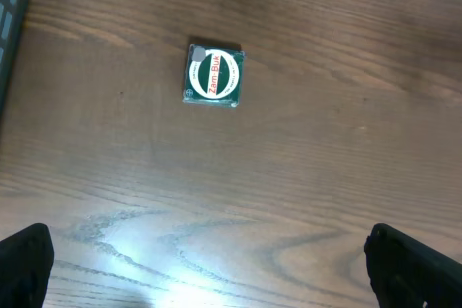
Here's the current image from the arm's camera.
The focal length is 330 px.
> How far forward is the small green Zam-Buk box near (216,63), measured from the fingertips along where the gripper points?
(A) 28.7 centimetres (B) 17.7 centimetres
(A) 28.7 centimetres
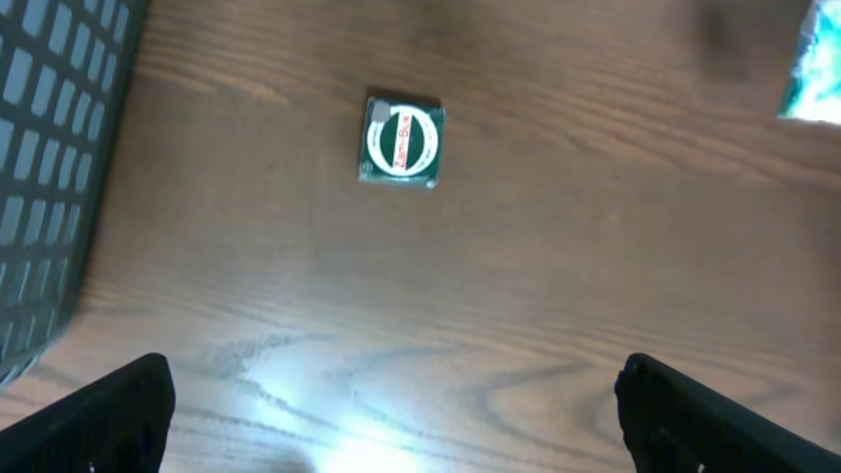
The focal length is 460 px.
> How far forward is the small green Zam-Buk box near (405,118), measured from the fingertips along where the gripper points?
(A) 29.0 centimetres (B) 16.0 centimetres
(A) 29.0 centimetres
